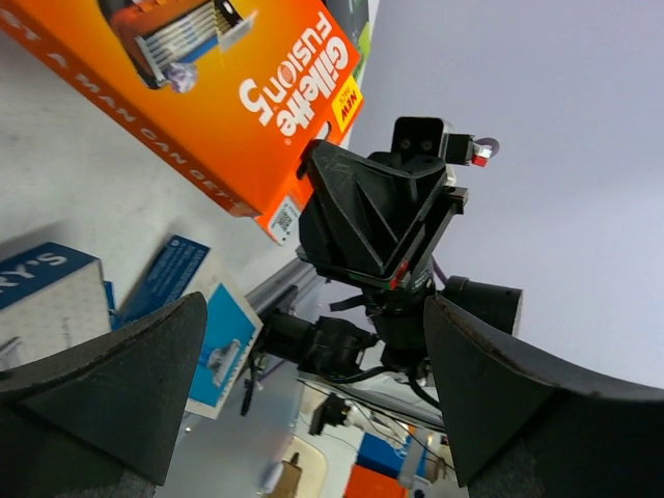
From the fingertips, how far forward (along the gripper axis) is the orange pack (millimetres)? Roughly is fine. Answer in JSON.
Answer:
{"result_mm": 61}
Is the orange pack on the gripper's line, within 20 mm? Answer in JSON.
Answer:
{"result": false}
